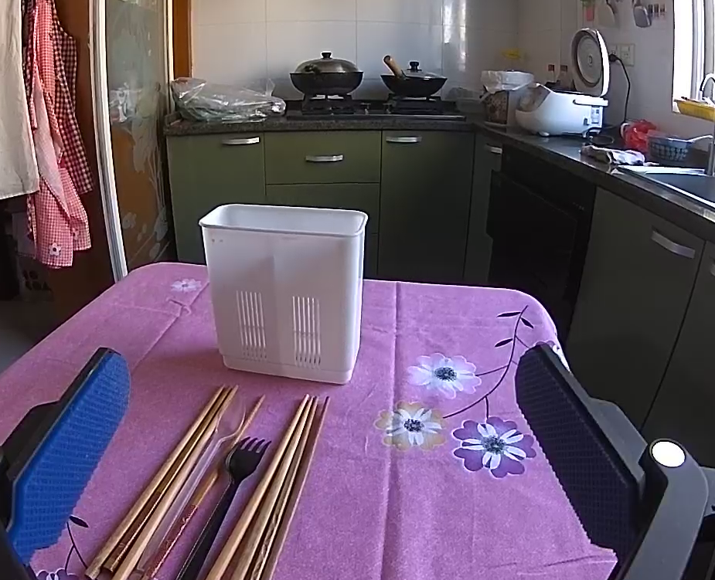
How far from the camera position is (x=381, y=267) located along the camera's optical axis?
2081 millimetres

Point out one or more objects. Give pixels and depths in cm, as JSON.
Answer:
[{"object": "desk", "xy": [437, 564], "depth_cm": 27.6}, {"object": "white utensil holder", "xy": [286, 294], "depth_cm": 41.2}]

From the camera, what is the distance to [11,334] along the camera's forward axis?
5.383 feet

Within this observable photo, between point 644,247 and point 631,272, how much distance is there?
7.4cm

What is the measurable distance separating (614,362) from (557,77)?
1.422 meters

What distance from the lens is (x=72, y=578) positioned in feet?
0.758

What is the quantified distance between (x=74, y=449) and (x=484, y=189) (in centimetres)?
187.5

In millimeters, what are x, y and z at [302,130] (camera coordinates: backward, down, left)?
(-1770, -616, 210)

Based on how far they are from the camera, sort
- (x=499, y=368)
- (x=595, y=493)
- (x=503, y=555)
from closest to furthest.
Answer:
1. (x=595, y=493)
2. (x=503, y=555)
3. (x=499, y=368)

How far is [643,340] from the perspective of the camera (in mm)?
913

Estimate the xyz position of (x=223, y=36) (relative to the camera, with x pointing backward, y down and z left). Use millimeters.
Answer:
(-2009, -1220, 640)

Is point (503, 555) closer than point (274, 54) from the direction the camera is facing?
Yes

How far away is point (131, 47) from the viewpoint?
1.322m

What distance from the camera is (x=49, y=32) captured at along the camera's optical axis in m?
0.988

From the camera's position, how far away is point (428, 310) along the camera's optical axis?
1.923 ft

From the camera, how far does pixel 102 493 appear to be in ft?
0.997

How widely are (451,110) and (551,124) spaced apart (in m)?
0.682

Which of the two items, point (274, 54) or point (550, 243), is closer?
point (550, 243)
